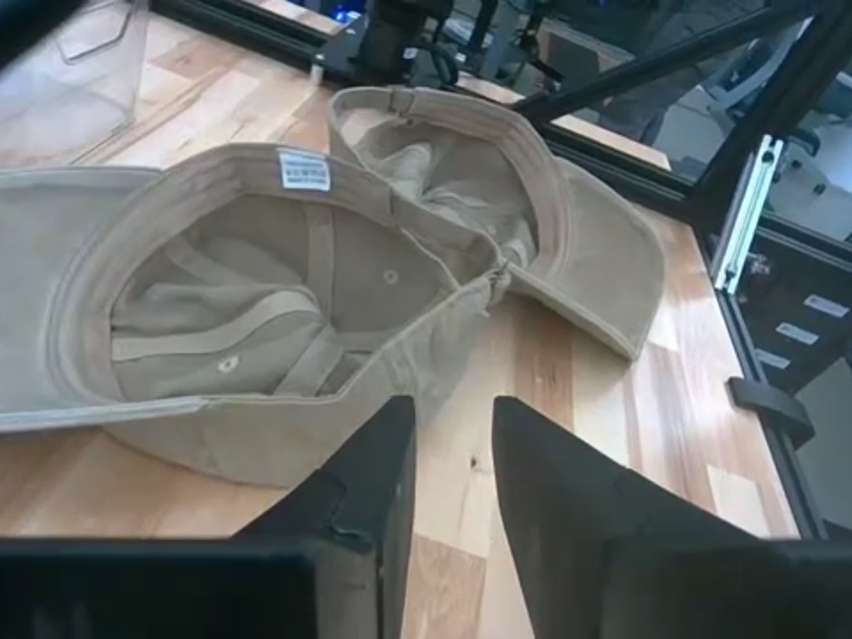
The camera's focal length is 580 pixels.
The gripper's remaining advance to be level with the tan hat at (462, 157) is 0.40 m.
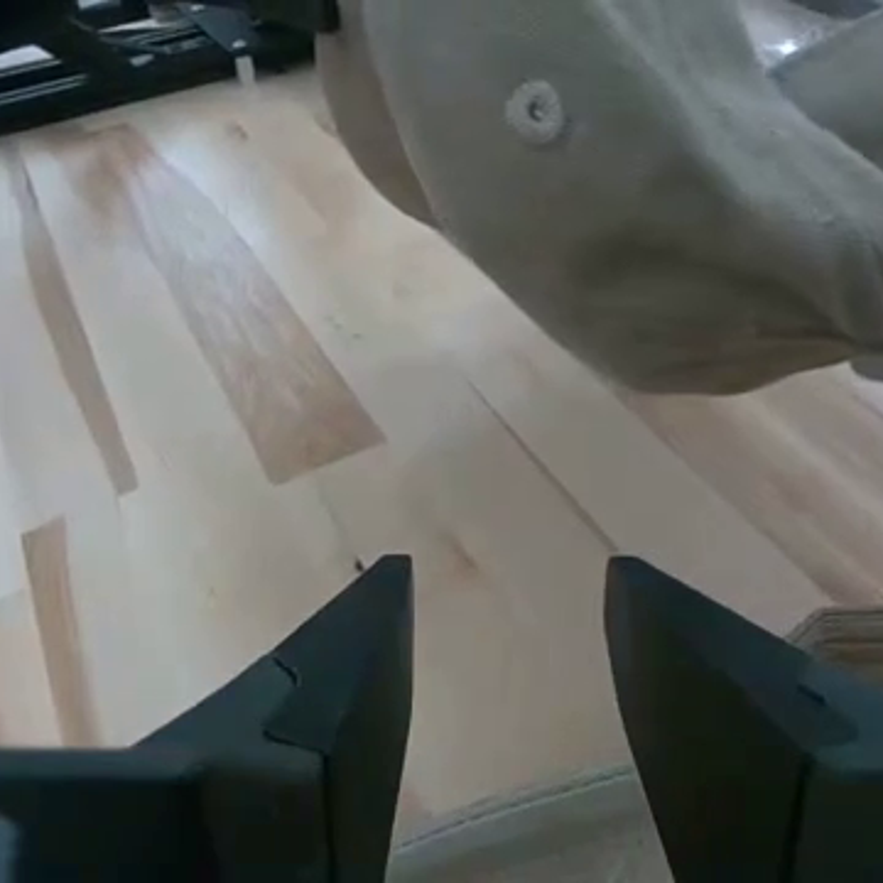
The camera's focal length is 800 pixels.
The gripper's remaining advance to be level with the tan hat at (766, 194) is 0.03 m.
